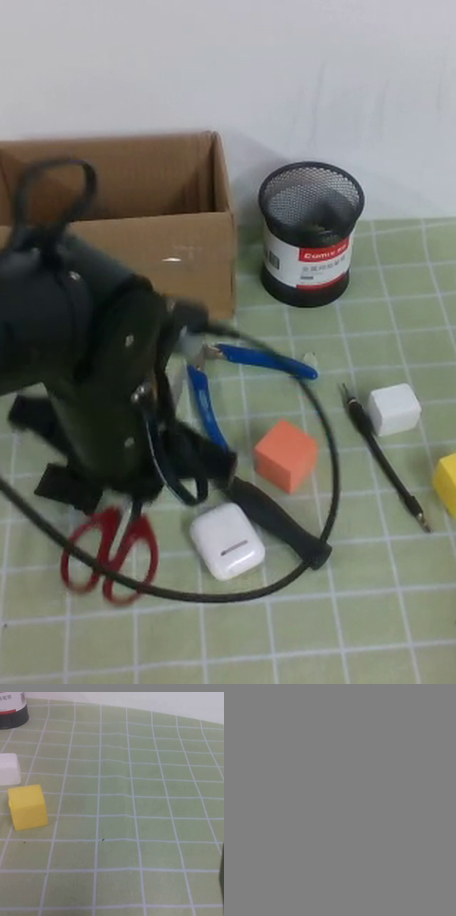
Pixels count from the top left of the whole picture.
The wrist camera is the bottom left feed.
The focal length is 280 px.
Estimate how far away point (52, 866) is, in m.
0.294
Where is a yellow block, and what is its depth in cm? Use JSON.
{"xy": [27, 806], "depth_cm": 30.7}
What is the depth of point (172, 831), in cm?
35.5
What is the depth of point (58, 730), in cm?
49.8
